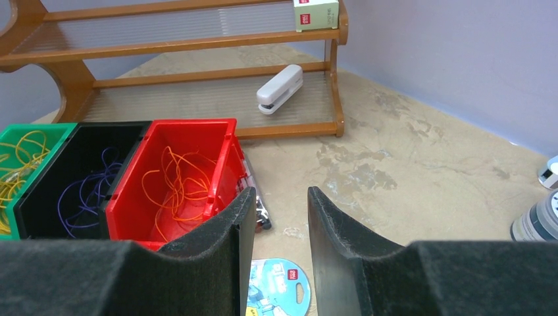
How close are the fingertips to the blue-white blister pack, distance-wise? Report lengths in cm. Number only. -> 22.0
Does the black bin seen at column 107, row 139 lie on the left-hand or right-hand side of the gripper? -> left
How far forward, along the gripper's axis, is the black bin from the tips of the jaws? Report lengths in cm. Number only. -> 20.6
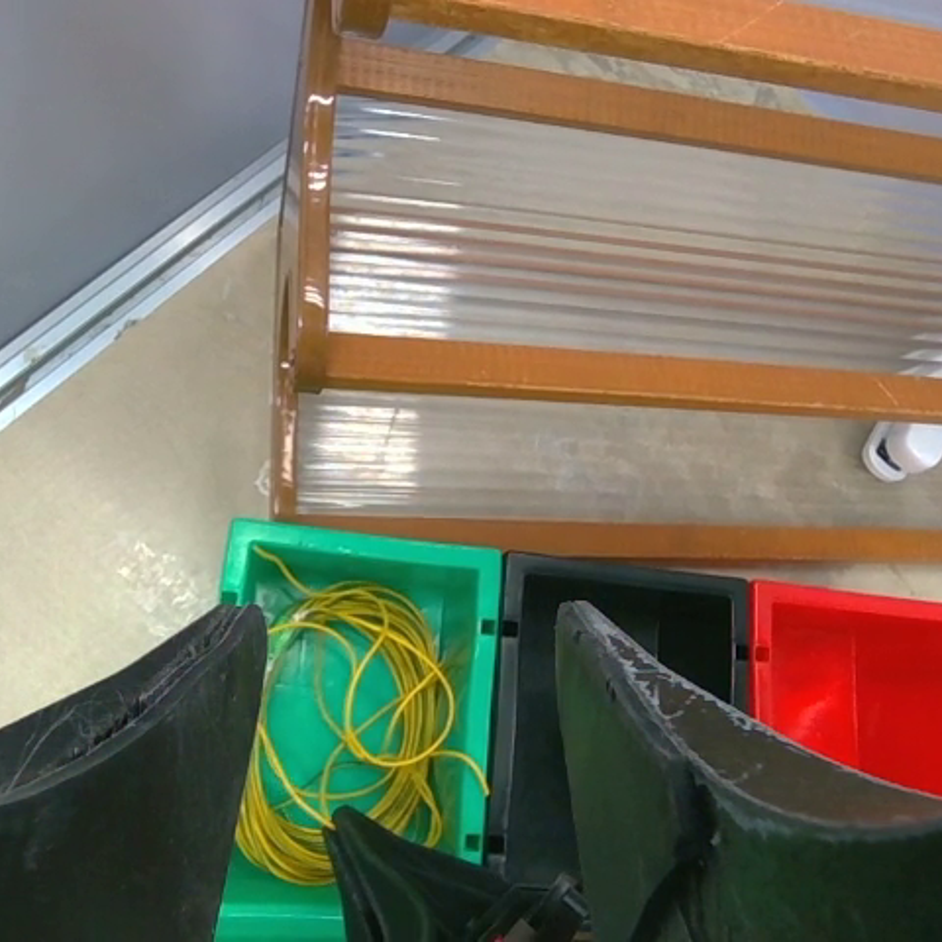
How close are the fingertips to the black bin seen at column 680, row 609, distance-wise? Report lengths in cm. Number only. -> 29.2
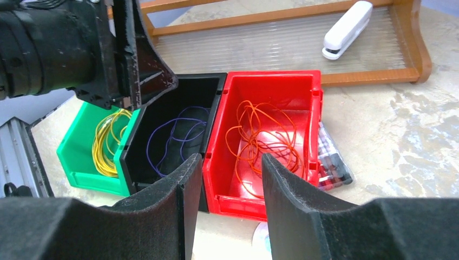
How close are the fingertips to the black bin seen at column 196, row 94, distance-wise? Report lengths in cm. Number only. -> 23.9
